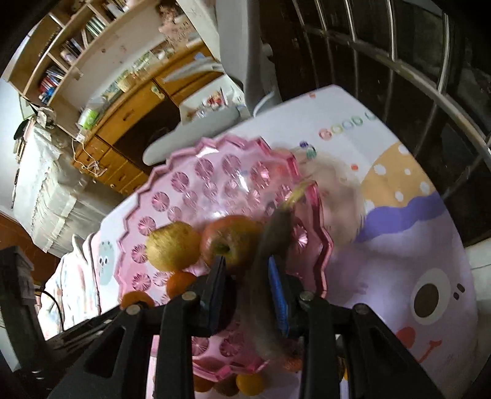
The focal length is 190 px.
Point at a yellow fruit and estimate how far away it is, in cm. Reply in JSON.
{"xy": [172, 247], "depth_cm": 19.7}
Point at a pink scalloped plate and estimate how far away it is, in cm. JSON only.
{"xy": [229, 175], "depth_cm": 23.8}
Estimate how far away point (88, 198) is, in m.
1.037
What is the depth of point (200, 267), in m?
0.238
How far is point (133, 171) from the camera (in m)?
1.139
